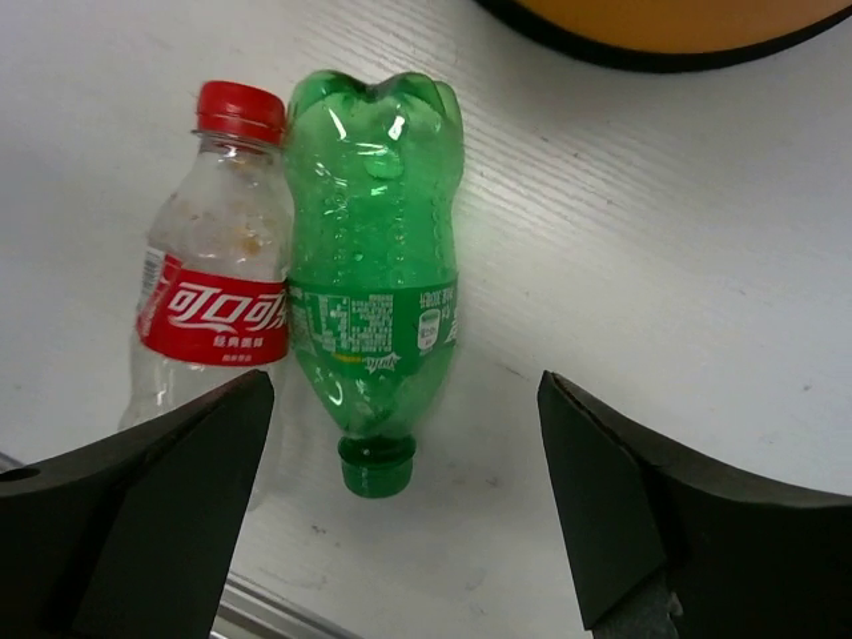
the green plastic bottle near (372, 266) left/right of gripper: left
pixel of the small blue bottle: not in the image
